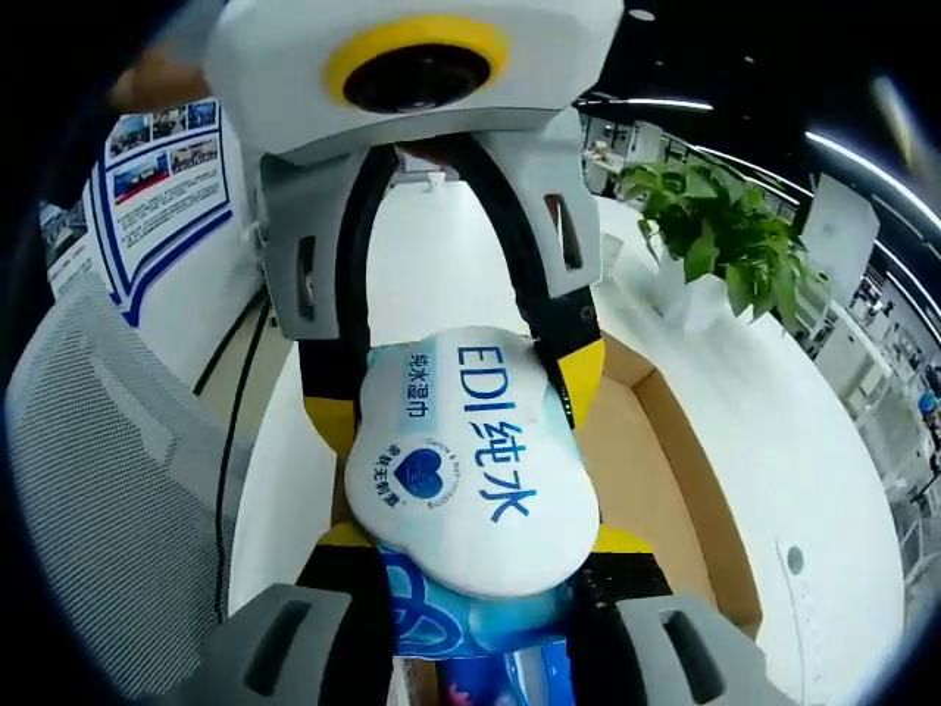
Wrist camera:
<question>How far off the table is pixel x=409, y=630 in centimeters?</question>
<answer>Approx. 16.4 cm.</answer>
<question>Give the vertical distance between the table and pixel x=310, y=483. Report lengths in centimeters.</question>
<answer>Approx. 0.0 cm.</answer>
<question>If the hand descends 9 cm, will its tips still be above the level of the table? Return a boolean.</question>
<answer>True.</answer>
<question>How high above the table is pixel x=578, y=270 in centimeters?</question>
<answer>Approx. 21.4 cm.</answer>
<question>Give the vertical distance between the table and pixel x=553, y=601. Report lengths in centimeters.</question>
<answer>Approx. 16.6 cm.</answer>
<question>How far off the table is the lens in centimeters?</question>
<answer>Approx. 25.5 cm.</answer>
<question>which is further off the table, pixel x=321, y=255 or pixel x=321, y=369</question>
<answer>Pixel x=321, y=255.</answer>
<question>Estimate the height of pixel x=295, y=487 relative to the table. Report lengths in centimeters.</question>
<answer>Approx. 0.0 cm.</answer>
